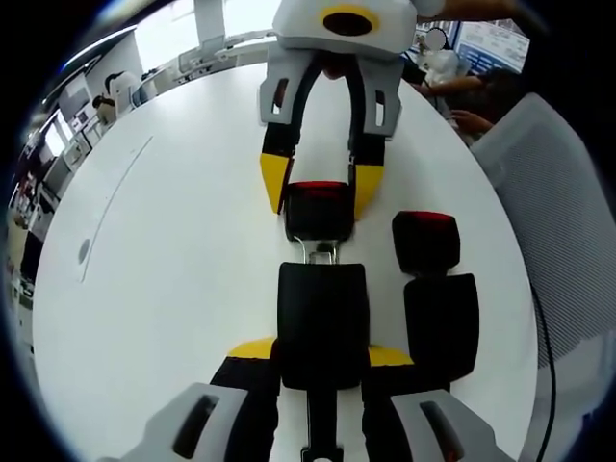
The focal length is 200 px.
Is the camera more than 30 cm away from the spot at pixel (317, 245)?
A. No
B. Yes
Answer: A.
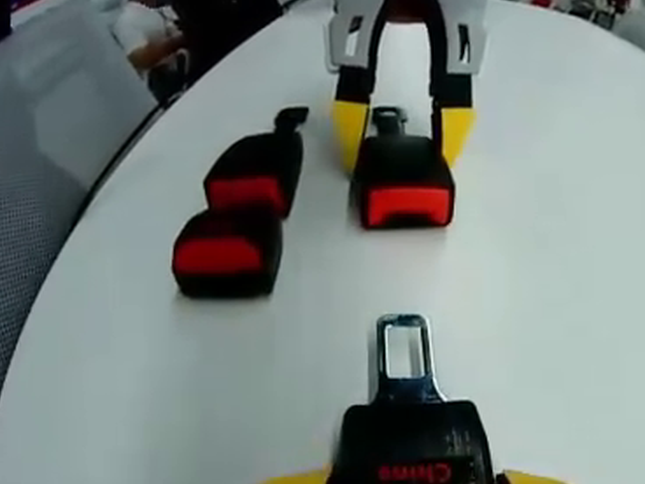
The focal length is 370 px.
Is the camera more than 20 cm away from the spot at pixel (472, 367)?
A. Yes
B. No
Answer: B.
